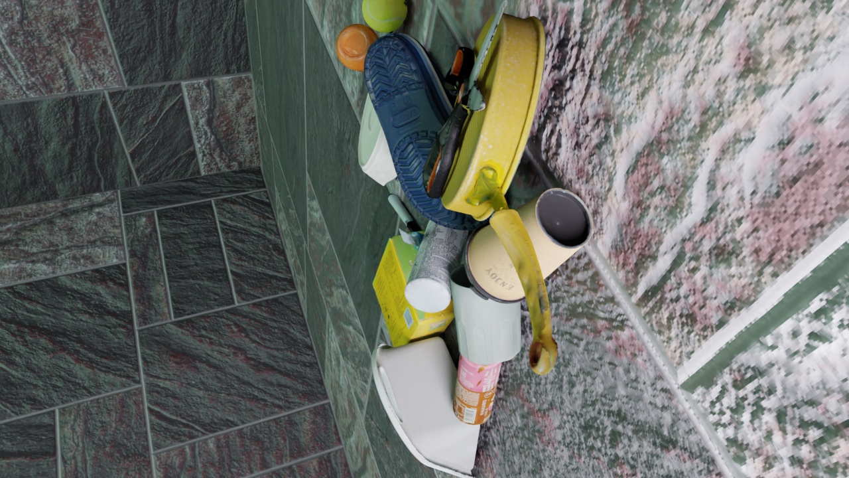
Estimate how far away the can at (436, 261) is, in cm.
79.6
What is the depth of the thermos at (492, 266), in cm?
61.4
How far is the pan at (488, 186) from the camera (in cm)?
54.4
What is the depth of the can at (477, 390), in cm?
85.7
